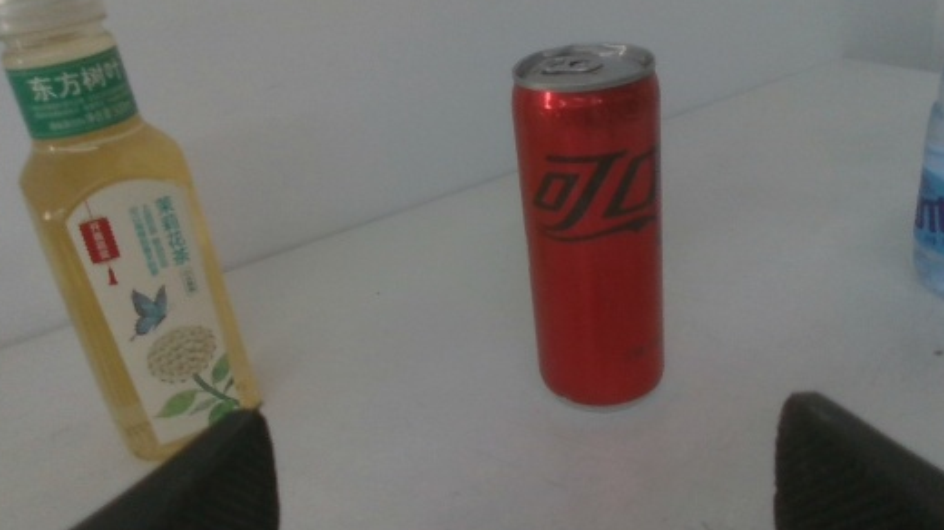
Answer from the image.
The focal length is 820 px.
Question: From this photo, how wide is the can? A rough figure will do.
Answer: around 5 cm

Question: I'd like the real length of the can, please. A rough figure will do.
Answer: around 15 cm

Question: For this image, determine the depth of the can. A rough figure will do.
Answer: around 31 cm

